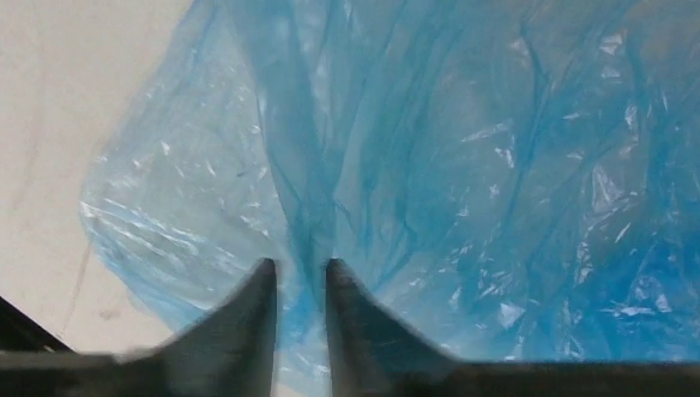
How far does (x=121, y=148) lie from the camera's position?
229mm

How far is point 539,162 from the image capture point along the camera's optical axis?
24.0 cm

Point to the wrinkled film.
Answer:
[532,125]

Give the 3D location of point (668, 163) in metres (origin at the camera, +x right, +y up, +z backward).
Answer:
(0.140, 0.015, -0.242)

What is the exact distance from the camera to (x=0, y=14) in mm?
225

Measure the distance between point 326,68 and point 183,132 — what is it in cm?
7.1

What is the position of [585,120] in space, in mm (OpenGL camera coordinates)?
(104, 35, -241)

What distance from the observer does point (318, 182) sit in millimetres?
233

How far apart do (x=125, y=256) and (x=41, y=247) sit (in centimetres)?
4.0

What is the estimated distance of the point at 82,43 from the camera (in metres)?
0.228

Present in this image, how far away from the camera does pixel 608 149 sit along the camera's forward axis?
9.53 inches

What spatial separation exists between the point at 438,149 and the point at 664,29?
110mm

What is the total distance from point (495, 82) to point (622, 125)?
2.35 inches

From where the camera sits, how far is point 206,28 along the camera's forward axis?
233 millimetres

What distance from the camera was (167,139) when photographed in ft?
0.758
